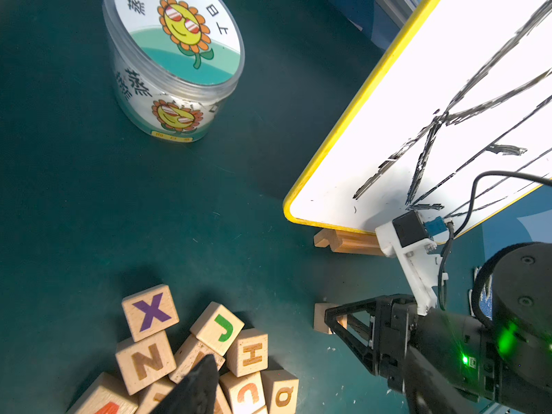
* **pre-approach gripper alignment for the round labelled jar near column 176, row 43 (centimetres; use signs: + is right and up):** (-8.4, 11.8)
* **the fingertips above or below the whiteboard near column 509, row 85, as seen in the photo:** below
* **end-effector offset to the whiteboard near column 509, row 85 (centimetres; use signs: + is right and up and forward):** (14.3, 9.7, 12.7)
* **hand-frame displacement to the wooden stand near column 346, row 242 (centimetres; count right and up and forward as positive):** (4.1, -4.3, 15.6)
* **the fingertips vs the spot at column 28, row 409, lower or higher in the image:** higher
